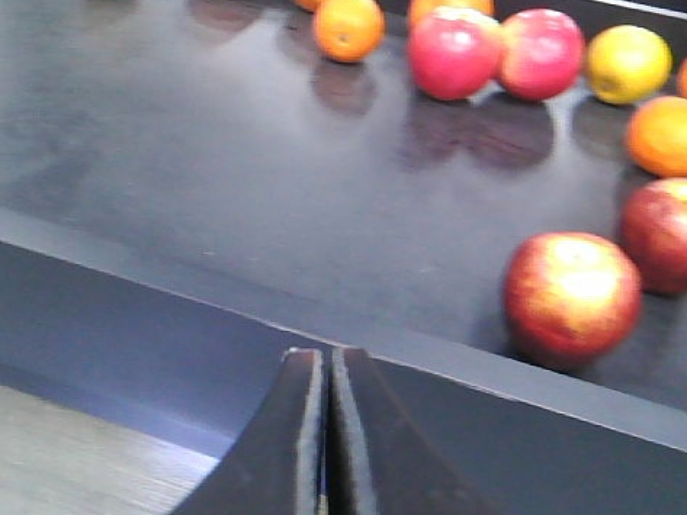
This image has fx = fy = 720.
Of the pair the point at (151, 5) and the point at (176, 195), the one farther out is the point at (151, 5).
The point at (575, 260) is at a depth of 16.4 inches.
Out of the point at (629, 36) and the point at (333, 343), closest to the camera is the point at (333, 343).
